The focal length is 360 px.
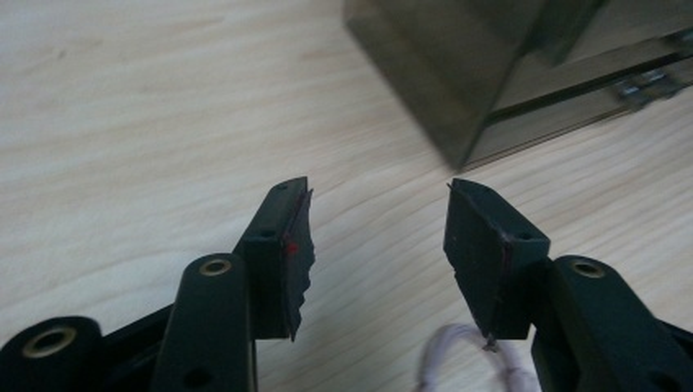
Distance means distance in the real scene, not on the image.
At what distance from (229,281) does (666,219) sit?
0.661ft

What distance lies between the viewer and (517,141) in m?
0.17

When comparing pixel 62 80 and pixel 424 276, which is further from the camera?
pixel 62 80

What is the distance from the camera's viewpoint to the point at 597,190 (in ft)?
0.57

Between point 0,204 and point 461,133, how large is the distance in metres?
0.20

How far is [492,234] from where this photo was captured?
7.7cm

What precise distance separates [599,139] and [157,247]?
0.23m

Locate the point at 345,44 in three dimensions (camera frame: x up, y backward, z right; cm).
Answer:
(9.5, -22.1, -0.1)

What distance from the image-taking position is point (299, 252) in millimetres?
86

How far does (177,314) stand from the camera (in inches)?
2.30

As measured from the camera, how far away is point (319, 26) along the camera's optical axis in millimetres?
228

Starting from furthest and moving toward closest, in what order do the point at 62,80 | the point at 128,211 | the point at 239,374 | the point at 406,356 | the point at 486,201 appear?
the point at 62,80 > the point at 128,211 > the point at 406,356 > the point at 486,201 > the point at 239,374

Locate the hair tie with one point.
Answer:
(469, 360)

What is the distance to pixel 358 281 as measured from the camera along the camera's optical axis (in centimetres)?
14.3

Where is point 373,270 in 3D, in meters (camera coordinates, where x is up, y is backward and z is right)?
(-0.030, -0.146, 0.011)

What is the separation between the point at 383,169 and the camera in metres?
0.17

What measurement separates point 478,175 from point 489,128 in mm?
34

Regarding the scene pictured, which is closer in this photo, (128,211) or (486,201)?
(486,201)
